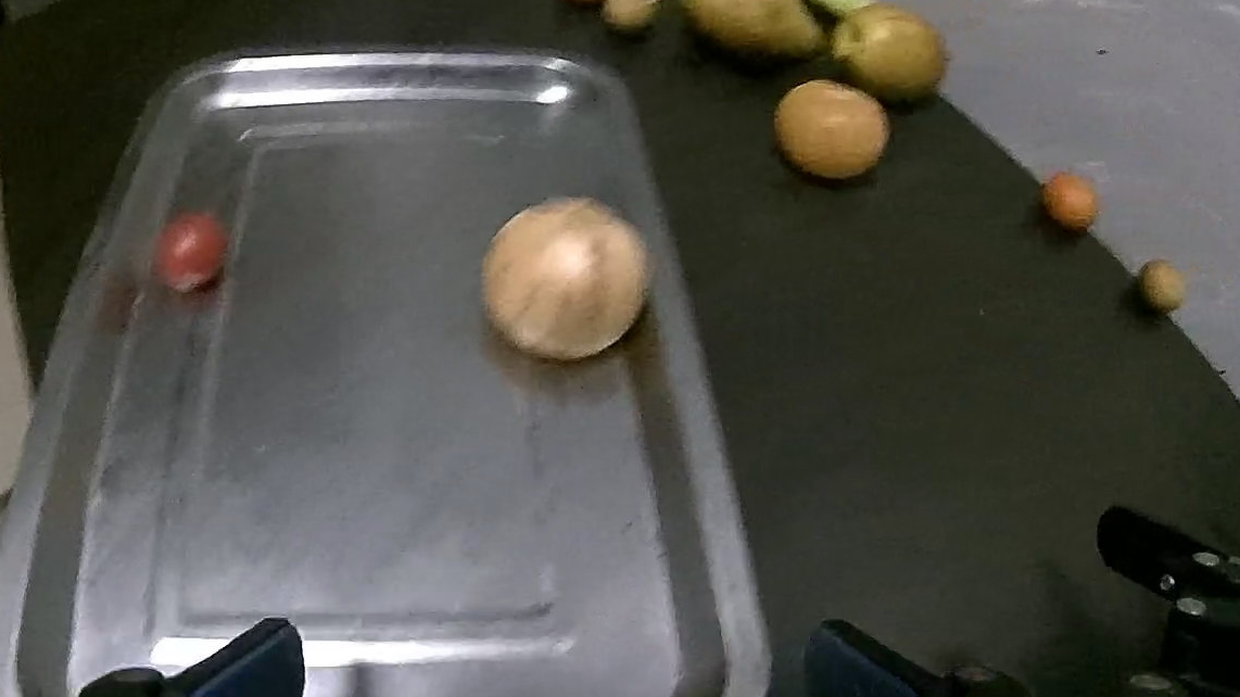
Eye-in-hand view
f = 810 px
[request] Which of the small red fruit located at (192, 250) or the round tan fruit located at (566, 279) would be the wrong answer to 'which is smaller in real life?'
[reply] the round tan fruit
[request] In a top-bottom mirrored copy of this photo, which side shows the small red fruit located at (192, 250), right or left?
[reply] left
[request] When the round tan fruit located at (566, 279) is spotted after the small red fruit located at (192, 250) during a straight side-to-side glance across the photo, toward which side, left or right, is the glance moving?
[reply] right
